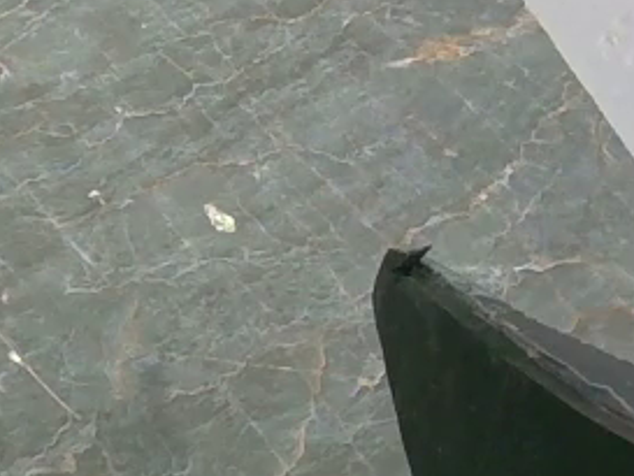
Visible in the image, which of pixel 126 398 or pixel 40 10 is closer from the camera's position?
pixel 126 398

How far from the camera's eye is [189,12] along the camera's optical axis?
12.43 inches

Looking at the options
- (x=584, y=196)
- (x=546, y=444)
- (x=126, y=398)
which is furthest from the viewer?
(x=584, y=196)

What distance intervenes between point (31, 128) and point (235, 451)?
0.10 meters

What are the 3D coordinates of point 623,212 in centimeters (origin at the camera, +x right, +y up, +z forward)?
(9.1, 0.9, 33.4)

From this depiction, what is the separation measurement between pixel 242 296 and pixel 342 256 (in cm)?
3.4

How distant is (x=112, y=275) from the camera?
0.829 feet

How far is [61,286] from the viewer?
245mm

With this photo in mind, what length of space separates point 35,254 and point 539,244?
0.15m

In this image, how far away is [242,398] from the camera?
0.25m

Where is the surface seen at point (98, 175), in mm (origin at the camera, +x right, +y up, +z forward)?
(-59, 17, 268)

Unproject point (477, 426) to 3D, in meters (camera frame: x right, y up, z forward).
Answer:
(0.017, -0.020, 0.118)

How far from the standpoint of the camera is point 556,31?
0.40m

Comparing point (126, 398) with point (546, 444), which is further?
point (126, 398)

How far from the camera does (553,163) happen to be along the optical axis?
0.34m

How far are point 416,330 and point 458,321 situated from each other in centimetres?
1.6

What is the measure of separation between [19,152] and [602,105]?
21.7cm

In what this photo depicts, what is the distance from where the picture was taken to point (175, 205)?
272 millimetres

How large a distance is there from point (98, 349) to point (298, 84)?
0.379 feet

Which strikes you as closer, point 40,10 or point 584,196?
point 40,10

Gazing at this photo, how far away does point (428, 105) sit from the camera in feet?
1.08

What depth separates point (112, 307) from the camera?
24.7 cm

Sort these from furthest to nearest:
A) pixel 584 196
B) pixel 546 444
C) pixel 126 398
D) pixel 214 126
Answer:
pixel 584 196, pixel 214 126, pixel 126 398, pixel 546 444
